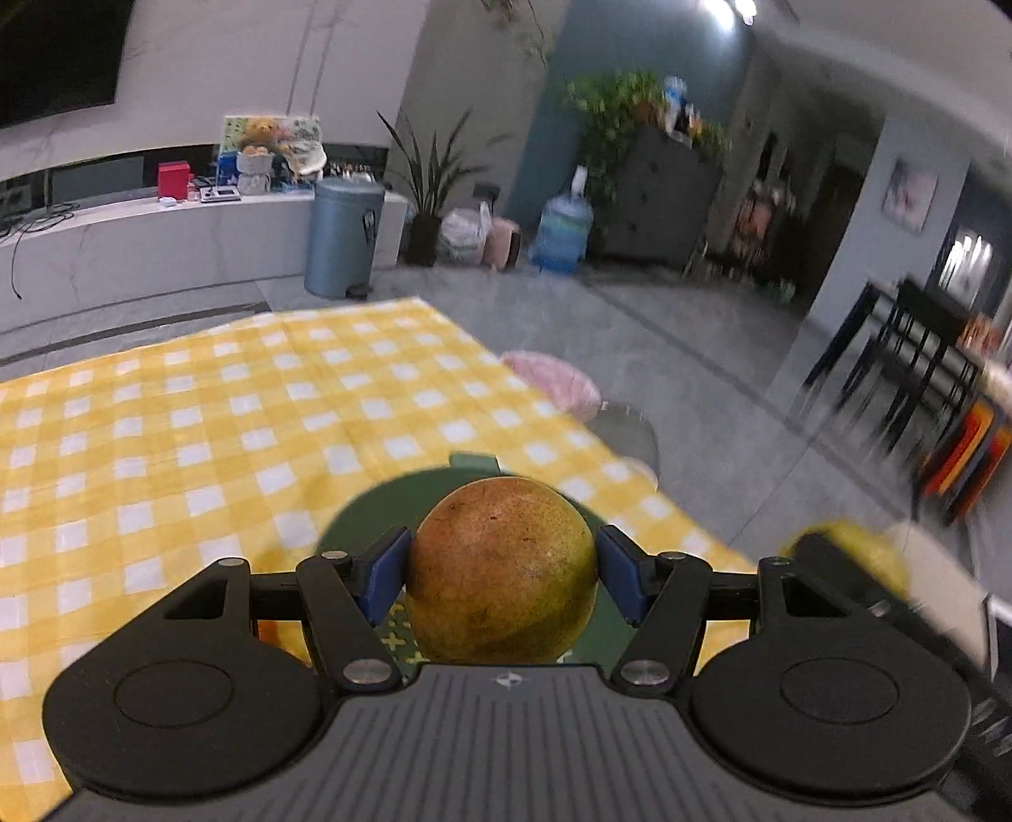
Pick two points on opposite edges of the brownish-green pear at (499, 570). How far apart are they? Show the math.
True span ≈ 5.3 cm
Opposite edges: (407, 570), (596, 570)
Span in the image = 596 - 407 = 189 px
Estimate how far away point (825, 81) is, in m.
2.664
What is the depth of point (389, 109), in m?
1.639
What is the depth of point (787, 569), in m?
0.084
